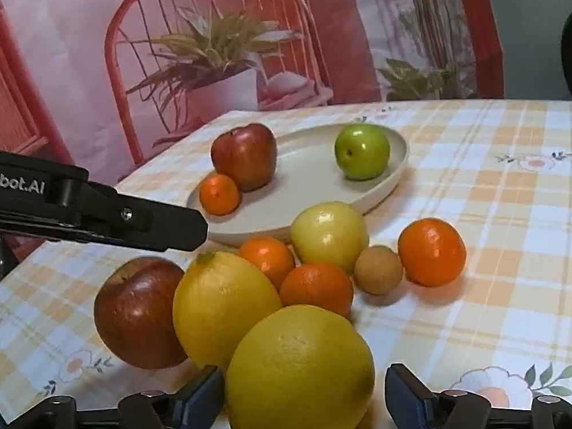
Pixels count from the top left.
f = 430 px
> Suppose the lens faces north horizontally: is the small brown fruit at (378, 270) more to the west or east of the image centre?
east
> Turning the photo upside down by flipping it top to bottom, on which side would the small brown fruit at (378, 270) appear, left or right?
right
